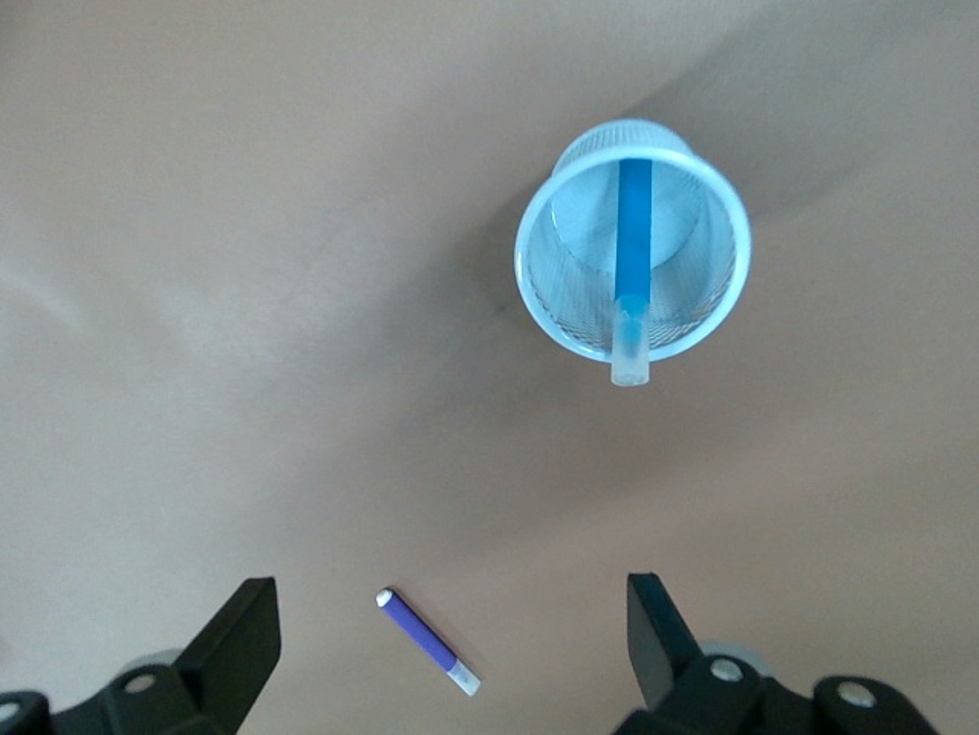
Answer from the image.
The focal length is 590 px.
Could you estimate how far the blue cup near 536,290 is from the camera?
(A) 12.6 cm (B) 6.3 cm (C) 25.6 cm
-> C
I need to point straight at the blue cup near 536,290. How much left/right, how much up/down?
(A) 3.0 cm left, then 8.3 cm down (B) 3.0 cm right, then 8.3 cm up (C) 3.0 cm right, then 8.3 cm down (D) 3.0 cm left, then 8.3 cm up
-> B
